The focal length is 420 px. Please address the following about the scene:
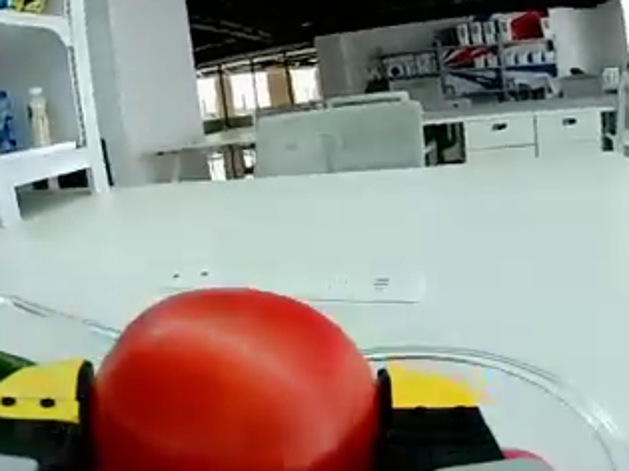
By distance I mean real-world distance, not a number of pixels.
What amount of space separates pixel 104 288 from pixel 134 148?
2478mm

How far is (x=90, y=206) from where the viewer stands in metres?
0.92

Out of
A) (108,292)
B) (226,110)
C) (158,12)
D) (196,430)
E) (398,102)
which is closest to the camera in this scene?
(196,430)

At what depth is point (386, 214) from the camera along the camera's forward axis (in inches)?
24.60

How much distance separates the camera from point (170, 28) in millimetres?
2973

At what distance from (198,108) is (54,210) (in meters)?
2.67

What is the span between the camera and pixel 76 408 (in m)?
0.07

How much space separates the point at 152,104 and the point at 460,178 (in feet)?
8.68

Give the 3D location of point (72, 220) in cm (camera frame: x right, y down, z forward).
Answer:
(-50.8, -1.8, 78.8)

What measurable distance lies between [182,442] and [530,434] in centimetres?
20.0

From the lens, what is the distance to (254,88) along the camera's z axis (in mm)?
5607

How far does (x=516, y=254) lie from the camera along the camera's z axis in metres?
0.41

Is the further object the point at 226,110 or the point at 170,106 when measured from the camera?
the point at 226,110

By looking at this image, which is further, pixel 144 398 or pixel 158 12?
pixel 158 12

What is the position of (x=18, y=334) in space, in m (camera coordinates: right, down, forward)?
(-0.281, 0.111, 0.332)

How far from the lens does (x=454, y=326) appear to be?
313 mm

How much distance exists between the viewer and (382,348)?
0.30 meters

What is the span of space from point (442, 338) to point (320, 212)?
1.334 ft

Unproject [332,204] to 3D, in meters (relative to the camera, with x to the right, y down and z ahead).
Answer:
(0.031, -0.052, 0.716)

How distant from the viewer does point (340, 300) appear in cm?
38.4

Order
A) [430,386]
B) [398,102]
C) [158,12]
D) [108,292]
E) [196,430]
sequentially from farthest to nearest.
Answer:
[158,12] → [398,102] → [108,292] → [430,386] → [196,430]

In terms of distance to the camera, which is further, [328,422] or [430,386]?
[430,386]

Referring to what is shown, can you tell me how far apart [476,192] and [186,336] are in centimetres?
66.1
